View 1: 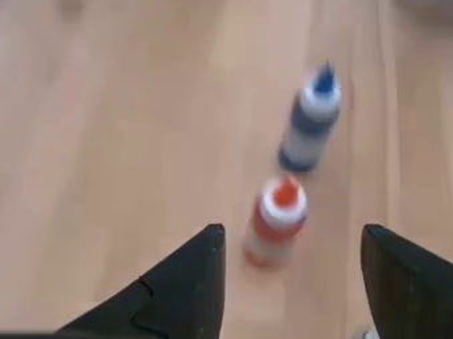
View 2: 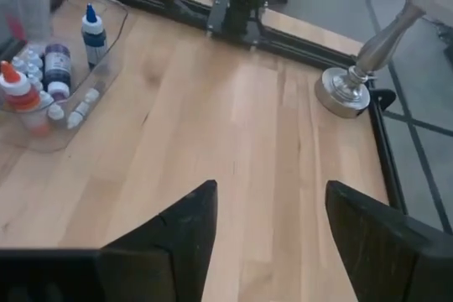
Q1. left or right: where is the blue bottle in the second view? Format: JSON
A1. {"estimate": "left"}

